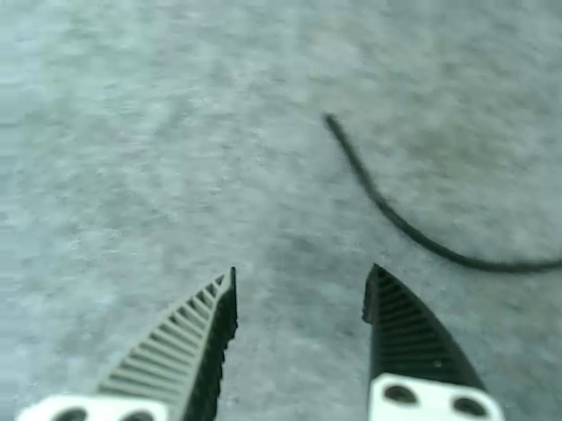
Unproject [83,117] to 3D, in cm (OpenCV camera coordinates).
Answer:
(-8.6, -4.1, 18.3)

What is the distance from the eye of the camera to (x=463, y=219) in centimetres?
17.0

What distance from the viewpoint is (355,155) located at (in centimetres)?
17.8

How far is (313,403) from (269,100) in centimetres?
13.1

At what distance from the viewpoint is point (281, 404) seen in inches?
6.31

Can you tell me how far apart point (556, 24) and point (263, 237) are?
16.4 centimetres

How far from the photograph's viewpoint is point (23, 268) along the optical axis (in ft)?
0.556

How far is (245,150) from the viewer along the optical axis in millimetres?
179

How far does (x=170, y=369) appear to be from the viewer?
0.085m

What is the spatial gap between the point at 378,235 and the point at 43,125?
6.21 inches

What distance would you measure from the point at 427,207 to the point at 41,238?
16.6 centimetres

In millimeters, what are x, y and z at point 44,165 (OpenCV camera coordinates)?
(-102, -19, 179)

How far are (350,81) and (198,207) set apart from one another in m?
0.090

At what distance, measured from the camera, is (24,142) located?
18.1 cm

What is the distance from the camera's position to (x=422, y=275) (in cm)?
16.6

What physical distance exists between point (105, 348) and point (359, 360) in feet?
0.337

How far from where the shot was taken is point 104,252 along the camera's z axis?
0.557ft

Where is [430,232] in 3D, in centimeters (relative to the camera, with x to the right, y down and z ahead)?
(6.7, 1.1, 17.0)
